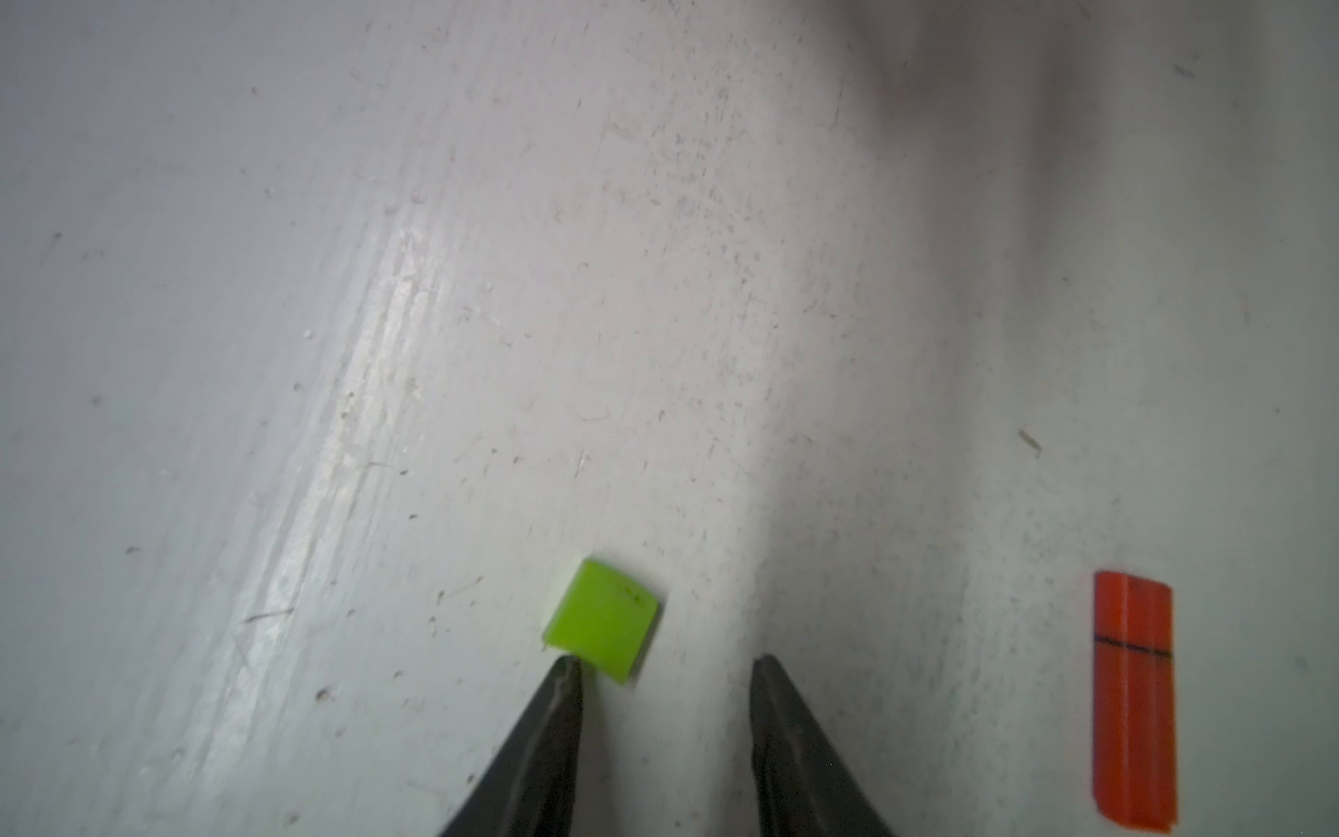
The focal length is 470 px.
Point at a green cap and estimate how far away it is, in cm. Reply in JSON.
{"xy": [602, 621], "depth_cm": 9.8}
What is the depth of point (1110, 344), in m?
0.14
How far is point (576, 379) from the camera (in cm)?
10.9
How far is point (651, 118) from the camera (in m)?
0.12
